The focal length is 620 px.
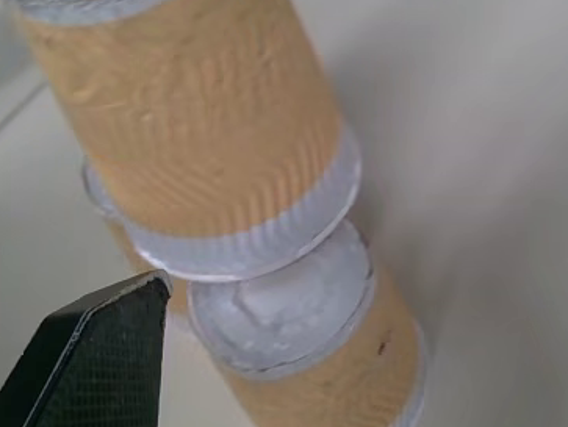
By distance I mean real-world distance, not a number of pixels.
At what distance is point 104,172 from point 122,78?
0.029 meters

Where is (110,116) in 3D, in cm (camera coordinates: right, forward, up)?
(-3.3, 11.8, 1.8)

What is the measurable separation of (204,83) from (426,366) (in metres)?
0.146

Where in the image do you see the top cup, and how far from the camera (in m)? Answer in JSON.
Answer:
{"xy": [183, 89], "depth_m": 0.114}

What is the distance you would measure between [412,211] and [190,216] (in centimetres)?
14.4

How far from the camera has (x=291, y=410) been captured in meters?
0.176

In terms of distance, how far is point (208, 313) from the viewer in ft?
0.540

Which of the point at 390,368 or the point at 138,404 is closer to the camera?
the point at 138,404

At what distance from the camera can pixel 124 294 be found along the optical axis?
8.7 centimetres

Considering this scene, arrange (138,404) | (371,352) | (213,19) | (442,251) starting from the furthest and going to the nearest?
(442,251) → (371,352) → (213,19) → (138,404)

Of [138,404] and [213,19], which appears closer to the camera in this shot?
[138,404]

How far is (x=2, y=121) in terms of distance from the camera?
0.350 meters

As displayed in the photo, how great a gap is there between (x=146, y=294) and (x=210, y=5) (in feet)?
0.167

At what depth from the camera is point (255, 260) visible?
0.141 meters

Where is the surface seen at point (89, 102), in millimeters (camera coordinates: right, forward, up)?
(-36, 117, 21)

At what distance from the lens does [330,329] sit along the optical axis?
0.159 m

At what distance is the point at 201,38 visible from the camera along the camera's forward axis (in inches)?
4.33

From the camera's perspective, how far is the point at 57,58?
11.3 centimetres
